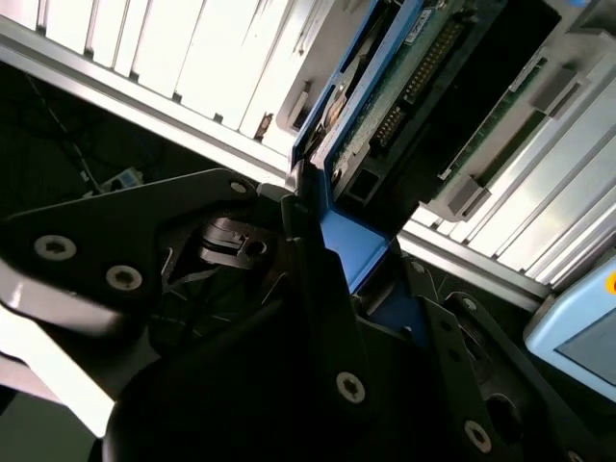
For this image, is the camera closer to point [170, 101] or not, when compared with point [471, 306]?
no
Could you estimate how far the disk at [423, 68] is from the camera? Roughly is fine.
In this image, the depth of the disk at [423, 68] is roughly 4 inches.
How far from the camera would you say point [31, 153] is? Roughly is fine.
The camera sees point [31, 153] at a depth of 50 inches.
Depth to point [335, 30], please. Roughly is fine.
Point [335, 30] has a depth from the camera of 12 inches.
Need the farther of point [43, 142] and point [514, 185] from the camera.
Of point [43, 142] and point [514, 185], the one farther from the camera is point [43, 142].
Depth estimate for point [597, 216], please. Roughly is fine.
As far as I can tell, point [597, 216] is 15 inches from the camera.
